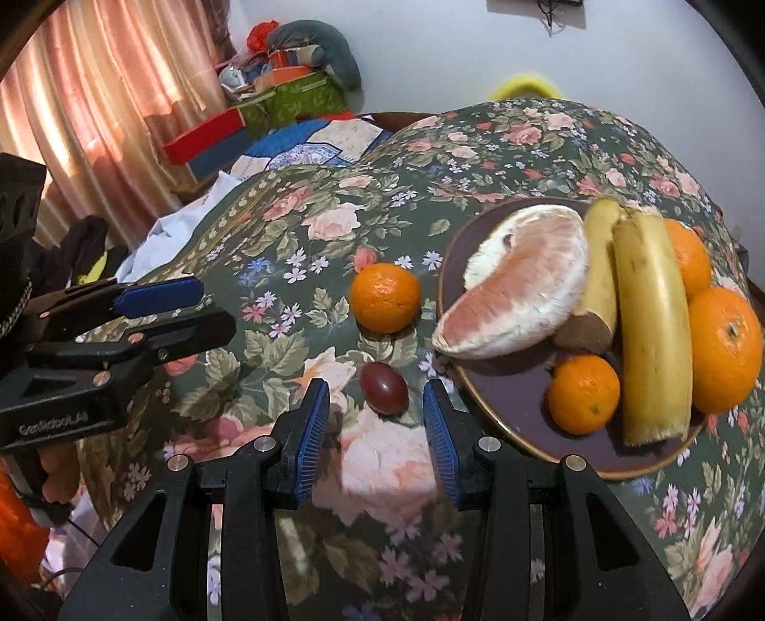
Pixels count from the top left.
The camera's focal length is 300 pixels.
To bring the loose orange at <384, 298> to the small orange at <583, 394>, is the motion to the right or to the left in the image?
right
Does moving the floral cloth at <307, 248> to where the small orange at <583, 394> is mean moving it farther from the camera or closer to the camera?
closer
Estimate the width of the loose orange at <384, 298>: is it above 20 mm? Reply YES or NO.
YES.
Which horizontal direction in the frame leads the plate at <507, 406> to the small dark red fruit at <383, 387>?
left
